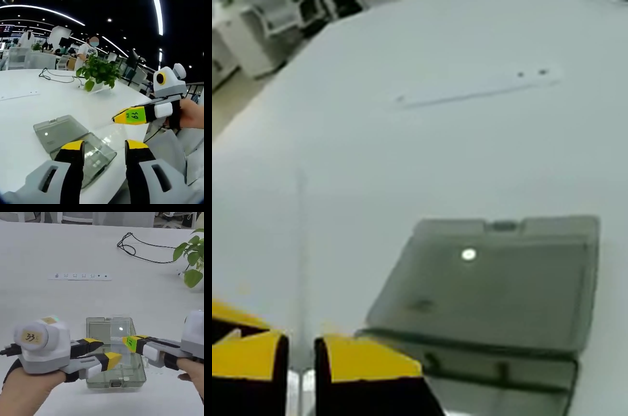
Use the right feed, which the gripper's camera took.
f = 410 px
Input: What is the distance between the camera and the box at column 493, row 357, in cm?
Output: 25.1 cm.
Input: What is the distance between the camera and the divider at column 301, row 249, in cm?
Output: 45.3 cm.
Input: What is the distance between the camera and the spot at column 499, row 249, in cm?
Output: 32.7 cm.
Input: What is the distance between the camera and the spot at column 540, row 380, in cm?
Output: 25.4 cm.
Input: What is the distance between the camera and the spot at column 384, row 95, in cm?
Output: 66.3 cm.
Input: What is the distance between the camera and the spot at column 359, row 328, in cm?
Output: 34.7 cm.
